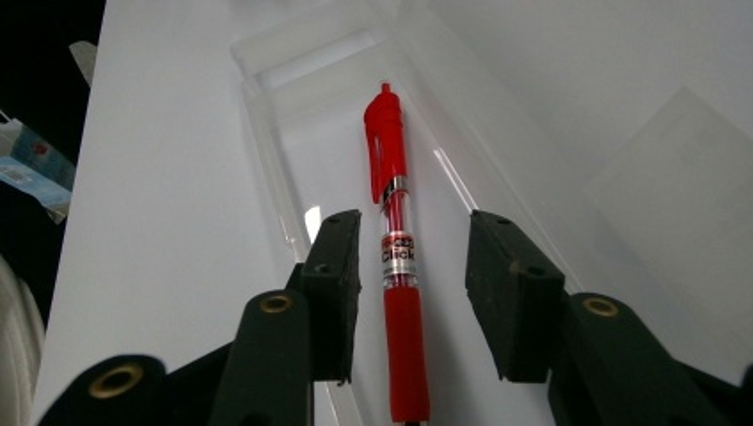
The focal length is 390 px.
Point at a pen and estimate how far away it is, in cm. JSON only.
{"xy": [409, 387], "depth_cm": 11.0}
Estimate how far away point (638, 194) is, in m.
0.135
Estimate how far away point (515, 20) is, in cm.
18.6
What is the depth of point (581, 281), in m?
0.126
